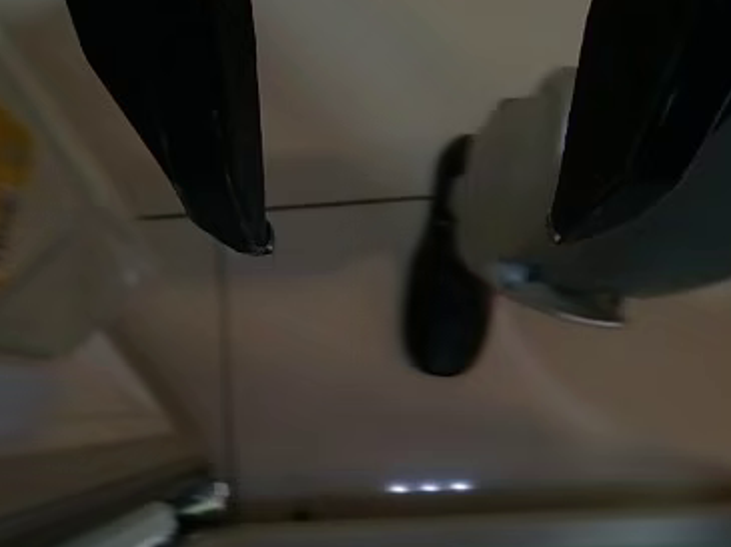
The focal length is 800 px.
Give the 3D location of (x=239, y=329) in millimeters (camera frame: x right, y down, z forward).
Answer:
(-102, 46, 637)

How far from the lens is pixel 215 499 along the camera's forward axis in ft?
1.974

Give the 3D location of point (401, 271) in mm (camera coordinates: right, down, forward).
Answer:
(29, -1, 650)

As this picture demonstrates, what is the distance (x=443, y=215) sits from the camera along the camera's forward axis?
2.117 feet

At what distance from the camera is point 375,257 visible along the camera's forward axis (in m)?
0.647

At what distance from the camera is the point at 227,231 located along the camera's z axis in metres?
0.104

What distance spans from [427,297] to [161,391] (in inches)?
8.95

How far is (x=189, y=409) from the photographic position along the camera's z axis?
0.624 meters

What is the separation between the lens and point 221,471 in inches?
24.22

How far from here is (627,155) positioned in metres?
0.091

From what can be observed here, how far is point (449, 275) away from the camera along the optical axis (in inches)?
25.34

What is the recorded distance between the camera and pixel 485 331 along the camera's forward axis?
0.642 meters

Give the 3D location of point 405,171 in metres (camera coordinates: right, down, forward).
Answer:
(0.032, -0.081, 0.652)
